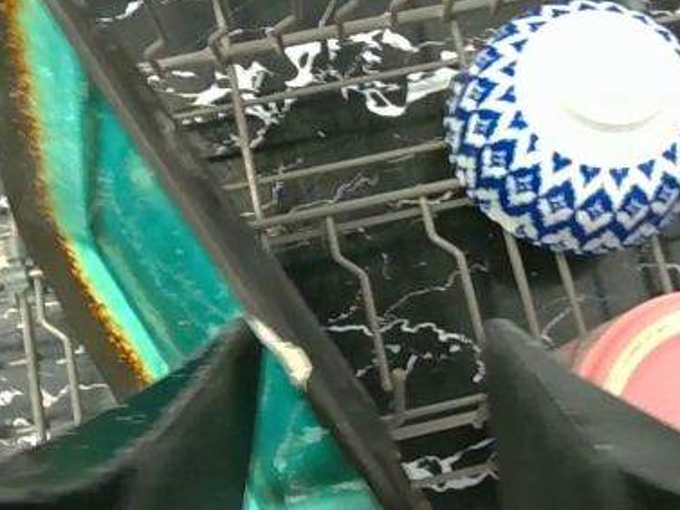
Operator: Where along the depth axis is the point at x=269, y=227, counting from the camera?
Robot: 36 centimeters
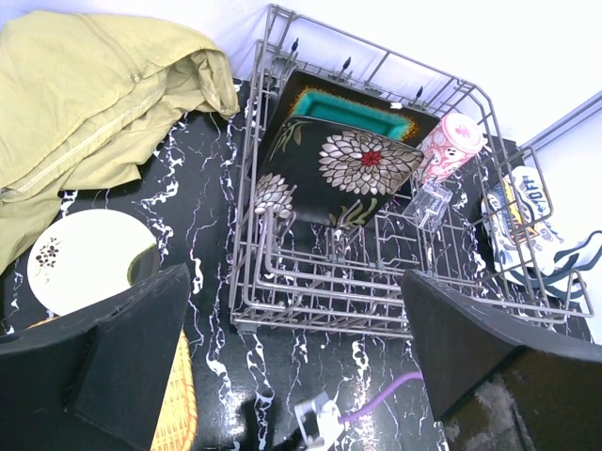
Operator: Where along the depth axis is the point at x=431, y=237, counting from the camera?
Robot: 72 centimeters
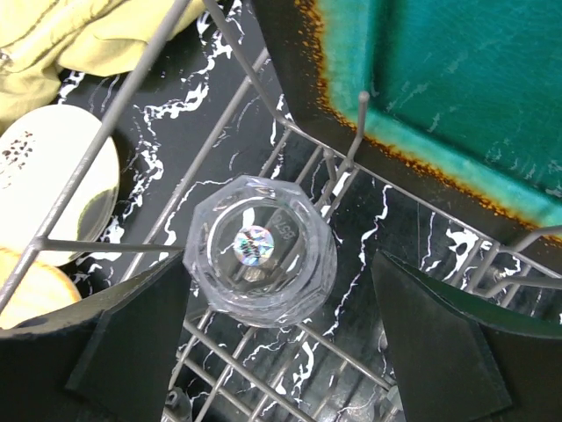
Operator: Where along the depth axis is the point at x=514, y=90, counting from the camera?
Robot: 11 centimeters
